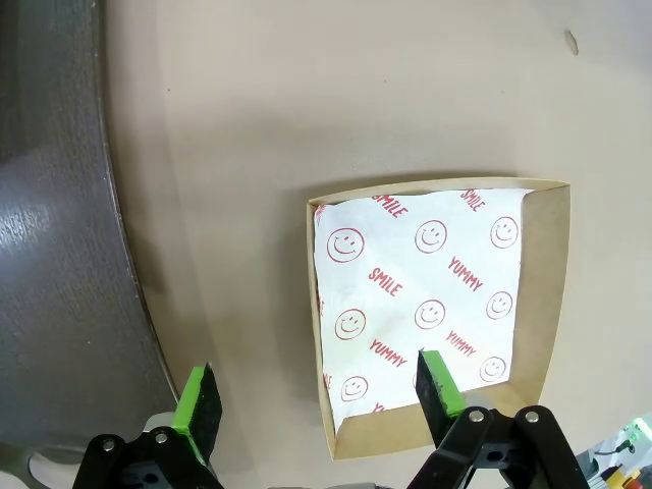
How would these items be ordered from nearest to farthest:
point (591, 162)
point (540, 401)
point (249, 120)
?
point (249, 120)
point (591, 162)
point (540, 401)

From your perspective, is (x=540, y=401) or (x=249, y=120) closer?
(x=249, y=120)

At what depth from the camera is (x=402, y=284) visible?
192 mm

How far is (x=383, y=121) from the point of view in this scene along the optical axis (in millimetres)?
169

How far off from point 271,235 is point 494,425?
0.425 feet

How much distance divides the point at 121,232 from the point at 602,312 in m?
0.316

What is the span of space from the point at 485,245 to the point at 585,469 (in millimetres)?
590

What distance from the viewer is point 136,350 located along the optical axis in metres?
0.184

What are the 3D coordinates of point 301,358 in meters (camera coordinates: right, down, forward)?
(-0.013, 0.060, 0.198)

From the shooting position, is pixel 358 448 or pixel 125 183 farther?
pixel 358 448

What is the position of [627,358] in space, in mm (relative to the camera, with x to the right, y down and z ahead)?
(263, 95, 234)

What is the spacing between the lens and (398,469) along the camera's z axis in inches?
9.07

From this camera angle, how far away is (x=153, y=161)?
16.3 cm

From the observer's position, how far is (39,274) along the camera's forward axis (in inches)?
6.57

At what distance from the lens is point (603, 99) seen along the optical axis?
6.87 inches

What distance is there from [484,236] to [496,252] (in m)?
0.013

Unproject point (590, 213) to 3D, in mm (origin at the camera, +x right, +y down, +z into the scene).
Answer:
(170, -23, 193)

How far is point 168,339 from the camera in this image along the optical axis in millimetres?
188

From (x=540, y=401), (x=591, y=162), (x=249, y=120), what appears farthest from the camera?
(x=540, y=401)

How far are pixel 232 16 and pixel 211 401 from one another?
0.169m

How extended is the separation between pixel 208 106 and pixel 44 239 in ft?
0.388

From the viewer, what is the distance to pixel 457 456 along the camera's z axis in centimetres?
7.5
